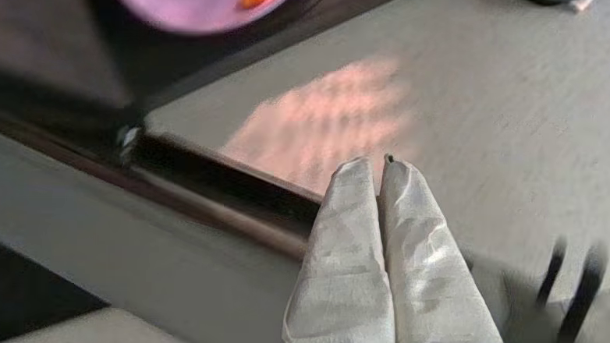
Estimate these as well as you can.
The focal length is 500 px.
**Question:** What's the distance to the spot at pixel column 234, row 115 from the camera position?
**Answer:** Roughly 446 millimeters.

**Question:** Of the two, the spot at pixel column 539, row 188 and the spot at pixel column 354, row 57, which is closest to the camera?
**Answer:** The spot at pixel column 539, row 188.

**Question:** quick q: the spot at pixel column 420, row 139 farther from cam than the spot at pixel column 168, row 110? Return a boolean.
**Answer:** False

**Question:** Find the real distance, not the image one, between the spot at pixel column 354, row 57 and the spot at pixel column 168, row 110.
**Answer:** Roughly 178 millimeters.

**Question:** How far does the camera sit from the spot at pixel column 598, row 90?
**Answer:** Roughly 347 millimeters.

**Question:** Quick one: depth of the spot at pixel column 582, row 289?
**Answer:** Roughly 342 millimeters.

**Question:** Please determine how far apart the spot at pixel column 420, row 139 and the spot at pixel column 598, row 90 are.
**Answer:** Roughly 128 millimeters.

